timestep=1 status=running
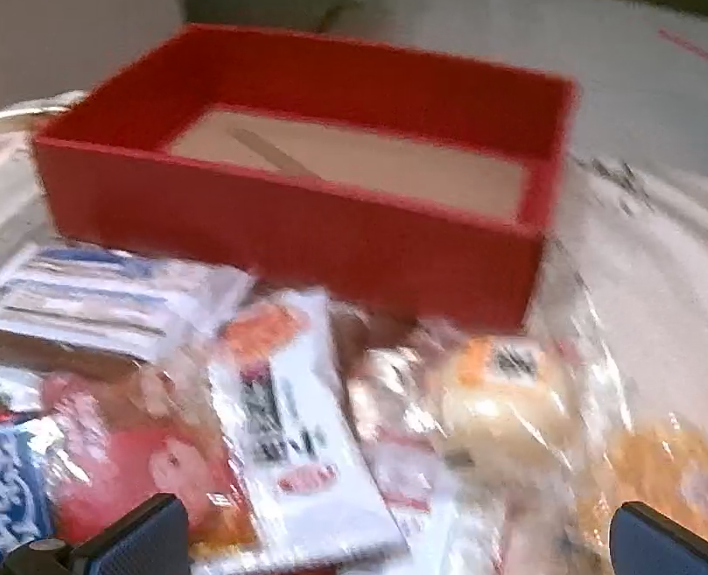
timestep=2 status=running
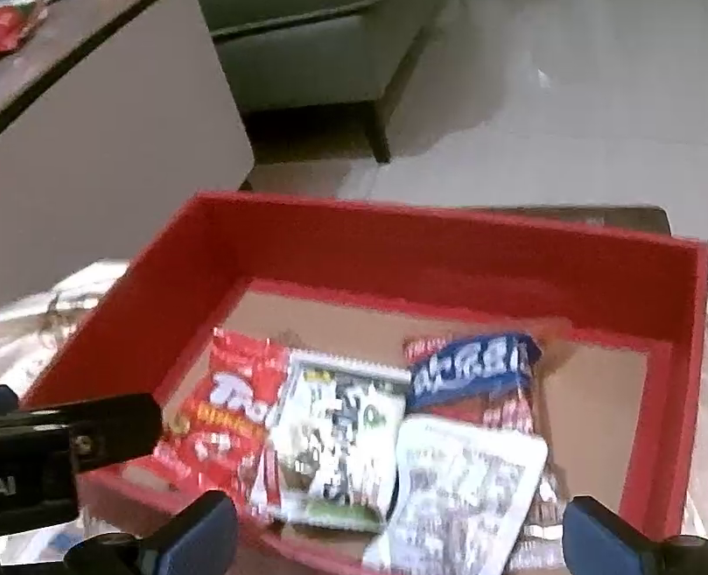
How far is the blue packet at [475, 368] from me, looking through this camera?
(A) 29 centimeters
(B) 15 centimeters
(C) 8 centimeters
(A) 29 centimeters
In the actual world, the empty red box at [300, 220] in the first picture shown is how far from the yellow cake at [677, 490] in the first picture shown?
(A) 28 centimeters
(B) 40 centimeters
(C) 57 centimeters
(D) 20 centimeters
(D) 20 centimeters
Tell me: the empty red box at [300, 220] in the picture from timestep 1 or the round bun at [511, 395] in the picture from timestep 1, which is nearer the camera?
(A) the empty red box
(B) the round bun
(B) the round bun
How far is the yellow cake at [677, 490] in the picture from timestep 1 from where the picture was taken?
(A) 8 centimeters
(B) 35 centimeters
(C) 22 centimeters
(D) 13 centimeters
(C) 22 centimeters
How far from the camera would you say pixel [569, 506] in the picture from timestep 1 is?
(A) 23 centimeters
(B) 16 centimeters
(A) 23 centimeters
